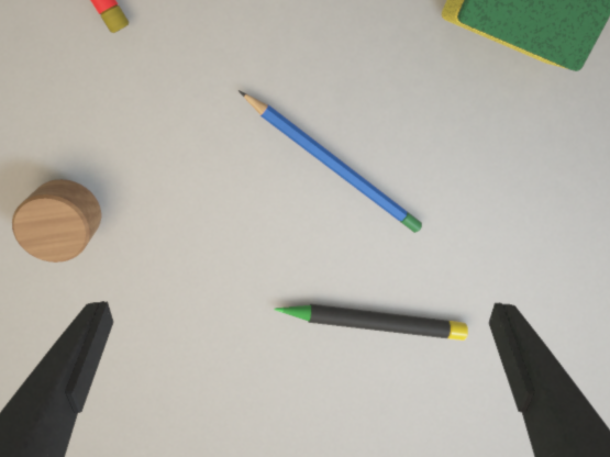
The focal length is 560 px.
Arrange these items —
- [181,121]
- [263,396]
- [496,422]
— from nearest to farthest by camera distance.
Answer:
[181,121]
[263,396]
[496,422]

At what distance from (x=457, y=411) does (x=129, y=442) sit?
219mm

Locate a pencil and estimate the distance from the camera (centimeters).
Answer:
(333,163), 29.7 centimeters

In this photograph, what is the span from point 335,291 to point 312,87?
0.396 feet

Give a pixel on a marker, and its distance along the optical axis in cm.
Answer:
(378, 321), 33.4 cm

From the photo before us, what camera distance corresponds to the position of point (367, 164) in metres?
0.306

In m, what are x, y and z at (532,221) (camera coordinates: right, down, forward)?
(0.133, -0.004, 0.327)

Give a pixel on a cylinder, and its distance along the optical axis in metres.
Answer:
(56, 221), 0.278 metres

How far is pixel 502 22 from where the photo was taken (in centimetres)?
25.1

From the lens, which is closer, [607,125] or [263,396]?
[607,125]

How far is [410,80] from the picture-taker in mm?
290

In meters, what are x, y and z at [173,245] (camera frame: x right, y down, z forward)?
(-0.074, 0.009, 0.316)

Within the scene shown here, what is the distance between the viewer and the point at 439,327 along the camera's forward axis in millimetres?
339

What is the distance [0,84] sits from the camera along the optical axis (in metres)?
0.276

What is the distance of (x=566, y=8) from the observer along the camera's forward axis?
0.251 meters

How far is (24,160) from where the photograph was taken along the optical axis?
0.956 feet

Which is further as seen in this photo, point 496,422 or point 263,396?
point 496,422

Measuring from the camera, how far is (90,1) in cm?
26.4

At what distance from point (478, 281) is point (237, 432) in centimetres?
18.4

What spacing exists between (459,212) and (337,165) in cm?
7.9
